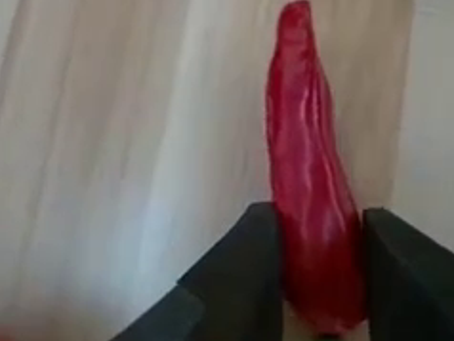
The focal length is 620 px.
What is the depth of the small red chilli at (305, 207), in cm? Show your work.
Physical size ≈ 1.3 cm
Edge pixels: (277, 212), (353, 201)
Size in pixels = sqrt((353 - 277)^2 + (212 - 201)^2) = 77 px
Distance = focal length * physical size / size in pixels = 620 * 1.3 / 77 = 10.5 cm
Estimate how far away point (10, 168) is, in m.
0.116
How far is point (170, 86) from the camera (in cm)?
11.8
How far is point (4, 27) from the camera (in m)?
0.122
